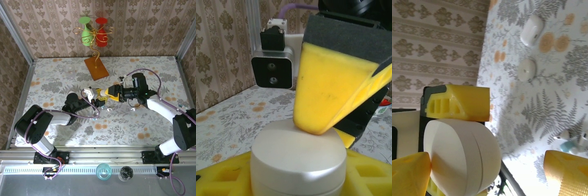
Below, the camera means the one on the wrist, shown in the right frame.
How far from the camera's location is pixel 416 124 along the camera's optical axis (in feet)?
0.538

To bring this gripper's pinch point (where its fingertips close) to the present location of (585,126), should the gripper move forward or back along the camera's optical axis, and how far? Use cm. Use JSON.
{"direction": "forward", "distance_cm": 14.4}

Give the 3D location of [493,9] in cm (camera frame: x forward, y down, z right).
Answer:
(55.9, -31.3, 1.1)

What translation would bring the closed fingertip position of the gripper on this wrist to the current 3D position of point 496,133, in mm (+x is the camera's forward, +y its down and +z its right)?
(396, 71, 22)

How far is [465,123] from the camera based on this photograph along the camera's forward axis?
8.6 centimetres

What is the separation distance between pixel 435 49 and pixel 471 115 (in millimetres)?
623

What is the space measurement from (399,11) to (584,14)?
596 millimetres

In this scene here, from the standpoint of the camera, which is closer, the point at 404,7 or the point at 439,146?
the point at 439,146

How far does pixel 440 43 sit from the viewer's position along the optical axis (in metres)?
0.645

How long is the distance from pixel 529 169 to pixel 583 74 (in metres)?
0.224

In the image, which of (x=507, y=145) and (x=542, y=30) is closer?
(x=542, y=30)

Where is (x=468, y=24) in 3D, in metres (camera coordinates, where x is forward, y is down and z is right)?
(0.661, -0.308, -0.091)

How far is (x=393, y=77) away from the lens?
621 millimetres

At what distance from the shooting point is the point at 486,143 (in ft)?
0.260

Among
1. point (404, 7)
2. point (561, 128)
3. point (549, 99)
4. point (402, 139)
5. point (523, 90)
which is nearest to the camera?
point (402, 139)

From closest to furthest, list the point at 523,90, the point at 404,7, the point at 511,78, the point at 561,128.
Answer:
the point at 561,128, the point at 523,90, the point at 511,78, the point at 404,7

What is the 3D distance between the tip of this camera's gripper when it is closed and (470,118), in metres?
0.026

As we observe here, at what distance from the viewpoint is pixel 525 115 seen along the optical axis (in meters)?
0.369

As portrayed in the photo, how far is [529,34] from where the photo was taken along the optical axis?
1.106ft

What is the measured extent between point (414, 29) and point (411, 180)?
2.145 feet

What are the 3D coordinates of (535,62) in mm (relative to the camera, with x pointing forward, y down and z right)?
(344, -75, 97)

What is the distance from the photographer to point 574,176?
64 mm

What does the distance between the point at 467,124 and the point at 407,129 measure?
3.95 inches

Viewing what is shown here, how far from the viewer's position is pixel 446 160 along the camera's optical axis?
82 mm

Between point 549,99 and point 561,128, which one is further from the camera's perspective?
point 549,99

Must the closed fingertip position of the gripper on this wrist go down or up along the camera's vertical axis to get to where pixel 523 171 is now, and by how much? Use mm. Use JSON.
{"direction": "down", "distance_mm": 130}

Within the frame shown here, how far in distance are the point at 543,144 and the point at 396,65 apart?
59.8 cm
